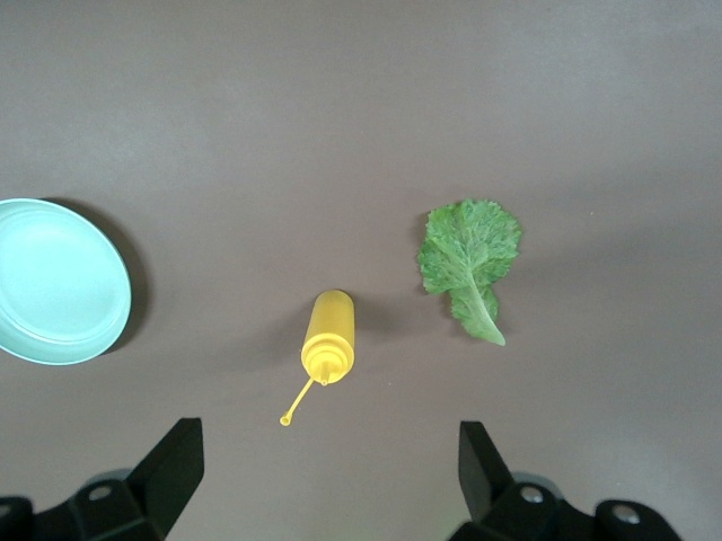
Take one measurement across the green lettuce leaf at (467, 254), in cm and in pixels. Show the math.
Actual span ≈ 13.9 cm
Edge pixels: (458, 319), (476, 200)
Apparent span = √((476 − 458)² + (319 − 200)²) = 120 px
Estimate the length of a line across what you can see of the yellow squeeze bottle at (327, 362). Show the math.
Actual span ≈ 4.6 cm
Edge pixels: (301, 355), (350, 369)
Apparent span = √((350 − 301)² + (369 − 355)²) = 51 px
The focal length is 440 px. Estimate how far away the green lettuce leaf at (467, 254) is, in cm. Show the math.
Distance = focal length × actual span ÷ apparent span = 440 × 13.9 ÷ 120 = 51.0 cm
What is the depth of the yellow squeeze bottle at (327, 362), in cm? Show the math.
Distance = focal length × actual span ÷ apparent span = 440 × 4.6 ÷ 51 = 39.7 cm
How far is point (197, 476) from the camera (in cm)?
14.8
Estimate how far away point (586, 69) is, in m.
0.45
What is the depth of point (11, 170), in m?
0.48
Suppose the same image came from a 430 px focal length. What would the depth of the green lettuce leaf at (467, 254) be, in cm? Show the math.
Distance = focal length × actual span ÷ apparent span = 430 × 13.9 ÷ 120 = 49.8 cm
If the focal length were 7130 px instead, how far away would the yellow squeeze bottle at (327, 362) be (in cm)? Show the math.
Distance = focal length × actual span ÷ apparent span = 7130 × 4.6 ÷ 51 = 643.1 cm
